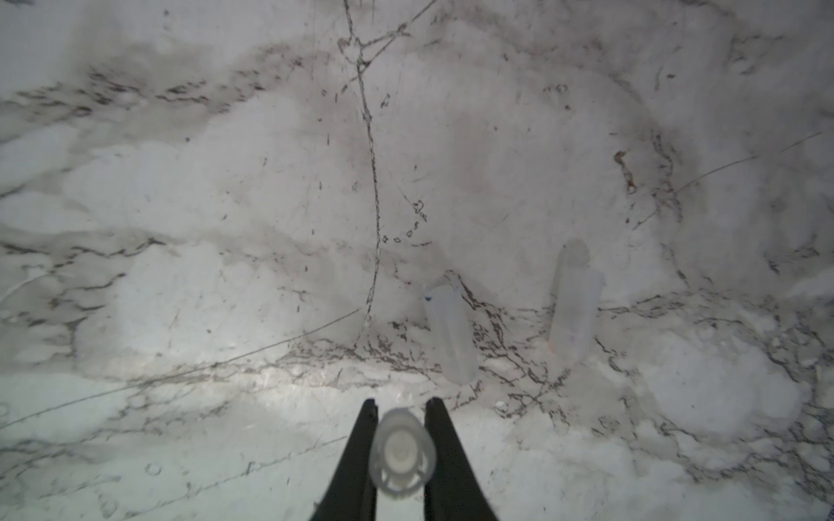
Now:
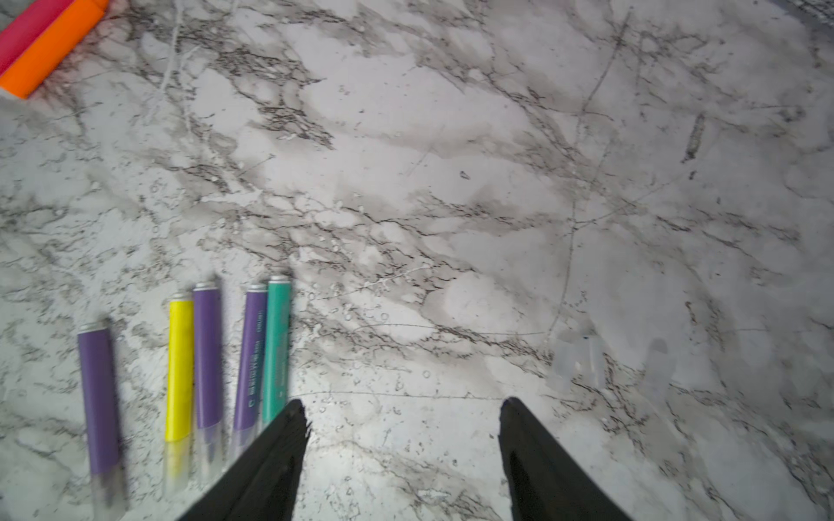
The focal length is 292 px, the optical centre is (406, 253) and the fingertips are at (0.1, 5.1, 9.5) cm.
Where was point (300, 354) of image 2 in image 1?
out of view
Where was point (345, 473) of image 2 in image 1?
out of view
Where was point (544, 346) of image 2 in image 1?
[367, 333]
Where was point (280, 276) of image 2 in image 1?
out of view
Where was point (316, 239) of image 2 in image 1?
out of view
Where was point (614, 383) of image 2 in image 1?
[506, 344]
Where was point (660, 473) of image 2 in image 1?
[594, 436]
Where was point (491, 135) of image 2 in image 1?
out of view
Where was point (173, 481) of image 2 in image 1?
out of view
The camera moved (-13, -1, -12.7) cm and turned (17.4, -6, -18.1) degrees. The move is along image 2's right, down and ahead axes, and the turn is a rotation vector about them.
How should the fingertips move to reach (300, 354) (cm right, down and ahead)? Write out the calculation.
Match in image 1: out of view, so can't triangulate
Estimated depth: about 23.0 cm
Right of the camera: about -8.4 cm
Down from the camera: about 7.5 cm
Offset = (right, down, depth) - fingertips = (-8.4, 7.5, 23.0) - (0.1, 5.1, 9.5) = (-8.5, 2.4, 13.5) cm
Is that point where the fingertips would close? no
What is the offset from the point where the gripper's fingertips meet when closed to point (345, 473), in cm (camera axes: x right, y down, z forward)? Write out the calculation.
Match in image 1: out of view, so can't triangulate
Estimated depth: about 22.3 cm
Right of the camera: about -4.7 cm
Down from the camera: about 15.8 cm
Offset = (right, down, depth) - fingertips = (-4.7, 15.8, 22.3) - (0.1, 5.1, 9.5) = (-4.8, 10.7, 12.8) cm
Is that point where the fingertips would close? no
